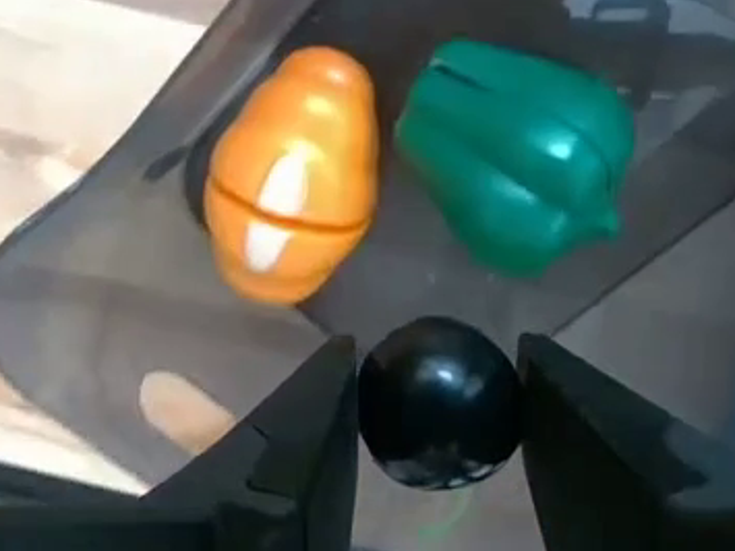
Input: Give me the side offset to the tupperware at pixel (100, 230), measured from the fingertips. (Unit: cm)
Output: About 10.1 cm left, I think.
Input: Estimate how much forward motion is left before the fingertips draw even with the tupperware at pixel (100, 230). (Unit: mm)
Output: About 107 mm along the axis.
